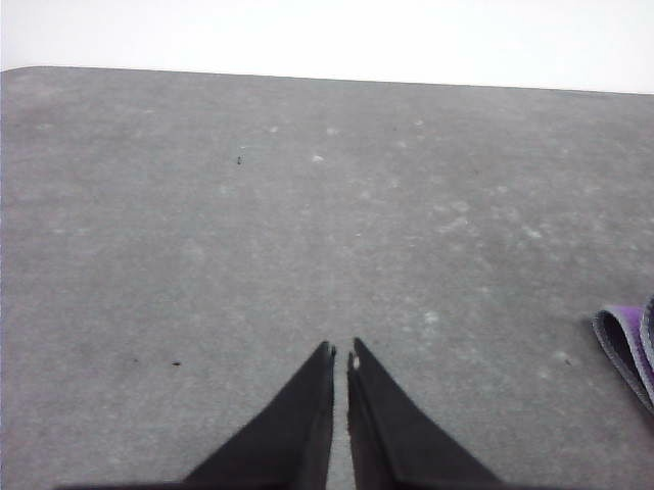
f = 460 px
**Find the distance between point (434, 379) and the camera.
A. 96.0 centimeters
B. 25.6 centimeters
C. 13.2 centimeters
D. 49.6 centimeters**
B.

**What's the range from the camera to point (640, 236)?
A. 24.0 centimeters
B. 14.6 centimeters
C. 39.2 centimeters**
C.

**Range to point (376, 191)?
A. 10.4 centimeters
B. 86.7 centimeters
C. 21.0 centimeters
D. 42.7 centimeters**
D.

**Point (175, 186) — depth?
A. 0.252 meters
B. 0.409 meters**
B.

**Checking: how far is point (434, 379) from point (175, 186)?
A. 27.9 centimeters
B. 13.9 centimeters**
A.

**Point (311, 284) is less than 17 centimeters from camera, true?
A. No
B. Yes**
A.

